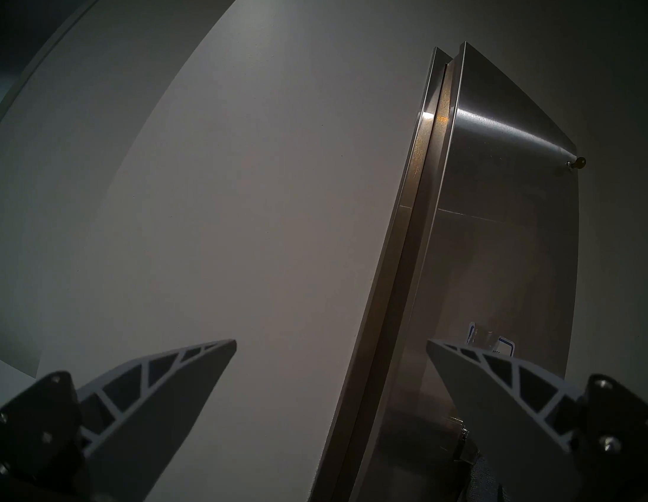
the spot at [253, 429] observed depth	9.9in
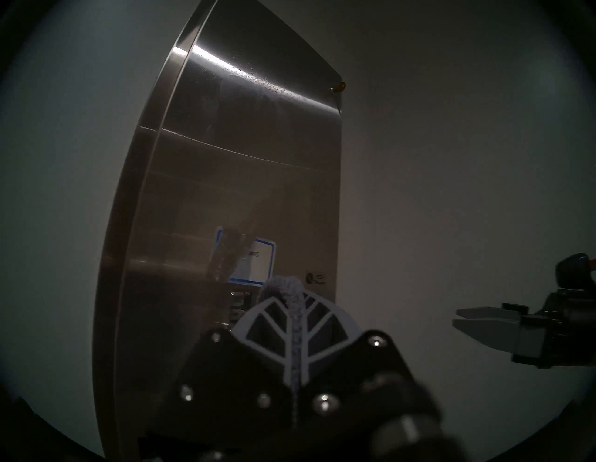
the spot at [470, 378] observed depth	16.9in
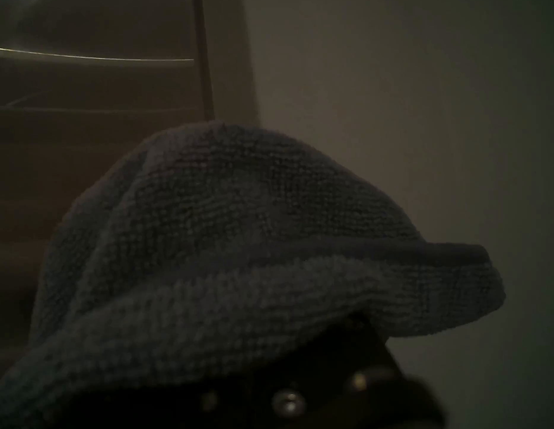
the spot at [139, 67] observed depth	4.1in
